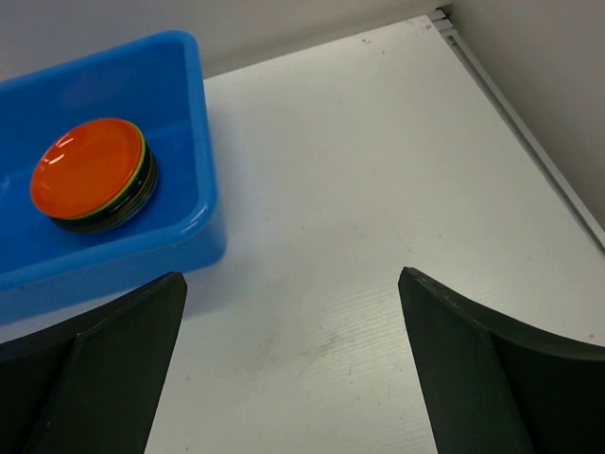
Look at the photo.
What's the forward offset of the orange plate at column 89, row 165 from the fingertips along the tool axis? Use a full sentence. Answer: Ignoring sideways offset, the orange plate is ahead of the fingertips along the approach axis by 29.2 cm.
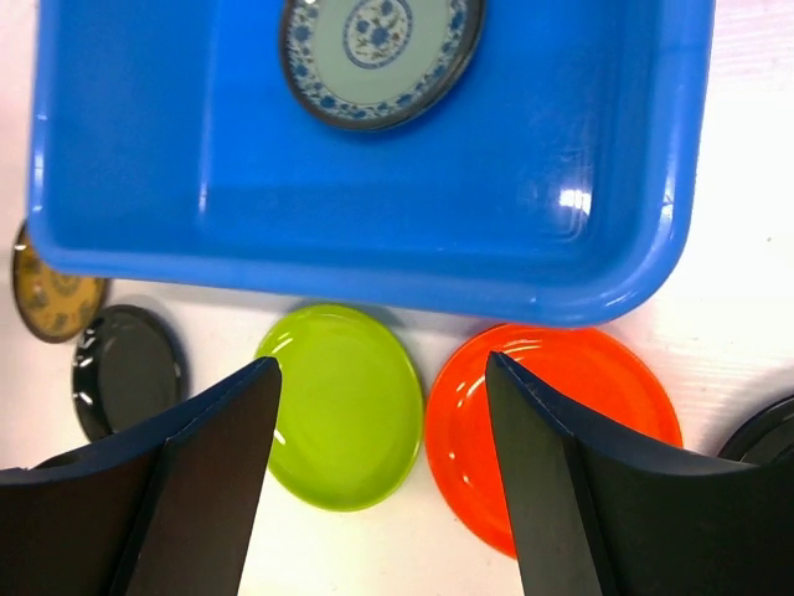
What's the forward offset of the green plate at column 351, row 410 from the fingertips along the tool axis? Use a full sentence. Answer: Ignoring sideways offset, the green plate is ahead of the fingertips along the approach axis by 9.0 cm.
